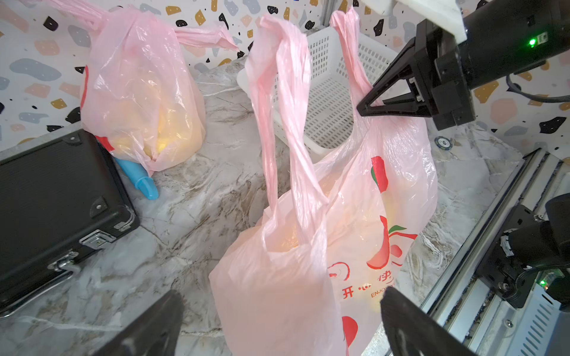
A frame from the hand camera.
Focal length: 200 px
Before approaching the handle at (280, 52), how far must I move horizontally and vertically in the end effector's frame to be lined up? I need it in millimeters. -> left by 1 millimetre, up by 102 millimetres
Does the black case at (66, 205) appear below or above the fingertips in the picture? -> above
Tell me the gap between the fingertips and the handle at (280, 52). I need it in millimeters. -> 141 millimetres
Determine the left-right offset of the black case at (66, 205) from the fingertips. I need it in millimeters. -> left by 320 millimetres
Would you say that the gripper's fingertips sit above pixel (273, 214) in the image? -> no
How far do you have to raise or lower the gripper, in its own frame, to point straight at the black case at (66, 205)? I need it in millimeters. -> down by 71 millimetres
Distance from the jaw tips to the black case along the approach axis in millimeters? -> 190 millimetres
